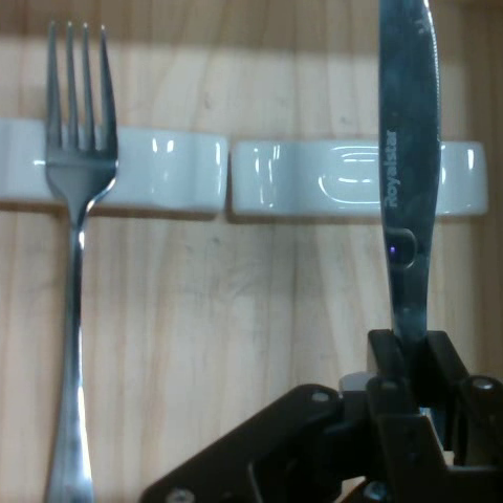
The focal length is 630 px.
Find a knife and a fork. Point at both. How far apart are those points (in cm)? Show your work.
Knife: pixel (408, 157), depth ≈ 16.6 cm
Fork: pixel (72, 240), depth ≈ 25.8 cm
Gap across the image ≈ 12.2 cm
Depth gap = 25.8 - 16.6 = 9.2 cm
Straight-line distance = √(gap across the image² + depth gap²) = √(12.2² + 9.2²) = 15.3 cm
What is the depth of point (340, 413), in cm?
13.1
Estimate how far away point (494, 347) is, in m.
0.287
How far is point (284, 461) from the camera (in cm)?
11.7
